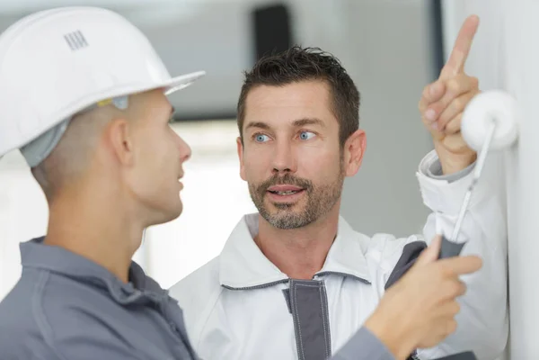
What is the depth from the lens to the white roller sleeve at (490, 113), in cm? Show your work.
Opposite edges: (491, 89), (491, 150)
True span across the view ≈ 6.7 cm
Span in the image = 150 - 89 = 61 px
Focal length ≈ 1400 px
Depth = focal length * true span / span in the image = 1400 * 6.7 / 61 = 153.8 cm
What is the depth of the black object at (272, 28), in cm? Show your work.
Opposite edges: (272, 4), (271, 55)
True span across the view ≈ 11.4 cm
Span in the image = sqrt((272 - 271)^2 + (55 - 4)^2) = 51 px
Depth = focal length * true span / span in the image = 1400 * 11.4 / 51 = 312.9 cm
